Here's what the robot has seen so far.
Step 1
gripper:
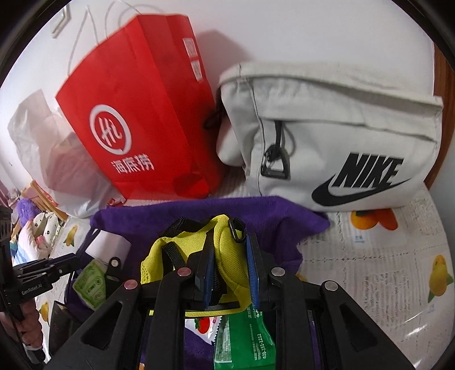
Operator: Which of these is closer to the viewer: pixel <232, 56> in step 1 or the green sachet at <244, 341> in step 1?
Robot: The green sachet at <244, 341> in step 1 sits closer.
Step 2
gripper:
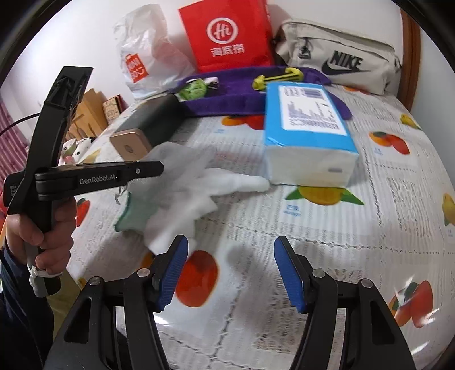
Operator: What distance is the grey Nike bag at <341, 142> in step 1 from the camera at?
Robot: The grey Nike bag at <341, 142> in step 1 sits about 14.0 centimetres away.
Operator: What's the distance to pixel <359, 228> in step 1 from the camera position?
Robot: Approximately 18.3 centimetres.
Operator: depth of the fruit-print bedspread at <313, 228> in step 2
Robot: About 14.6 centimetres.
